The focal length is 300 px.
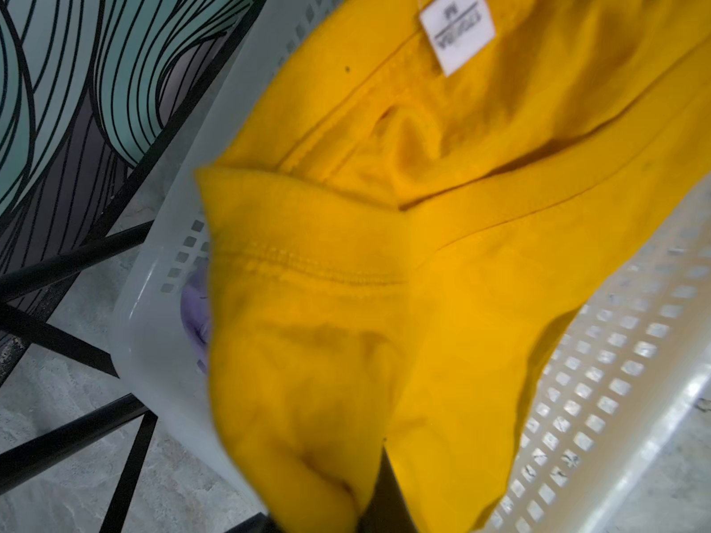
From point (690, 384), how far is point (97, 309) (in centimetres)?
43.2

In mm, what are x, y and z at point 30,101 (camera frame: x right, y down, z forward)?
(-240, -114, 206)

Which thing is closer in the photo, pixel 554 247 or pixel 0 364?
pixel 554 247

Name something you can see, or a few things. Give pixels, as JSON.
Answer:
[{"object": "lilac shirt", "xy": [194, 313]}]

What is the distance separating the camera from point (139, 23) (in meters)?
0.23

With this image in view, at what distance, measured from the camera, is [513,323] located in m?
0.14

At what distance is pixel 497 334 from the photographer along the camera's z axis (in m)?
0.14

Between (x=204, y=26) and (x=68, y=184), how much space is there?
0.604 feet

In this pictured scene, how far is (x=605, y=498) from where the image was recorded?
0.462 feet

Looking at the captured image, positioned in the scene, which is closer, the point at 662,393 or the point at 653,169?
the point at 653,169

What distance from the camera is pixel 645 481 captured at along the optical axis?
0.23 metres

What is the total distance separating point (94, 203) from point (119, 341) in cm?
19.9

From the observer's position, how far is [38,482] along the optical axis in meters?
0.29

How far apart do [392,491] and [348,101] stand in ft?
0.29

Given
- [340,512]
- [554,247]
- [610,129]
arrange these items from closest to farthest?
[340,512] → [610,129] → [554,247]

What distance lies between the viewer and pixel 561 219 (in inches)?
4.73

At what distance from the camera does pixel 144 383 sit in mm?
166

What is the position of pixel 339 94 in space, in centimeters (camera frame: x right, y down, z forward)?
(-0.4, -4.1, 7.6)
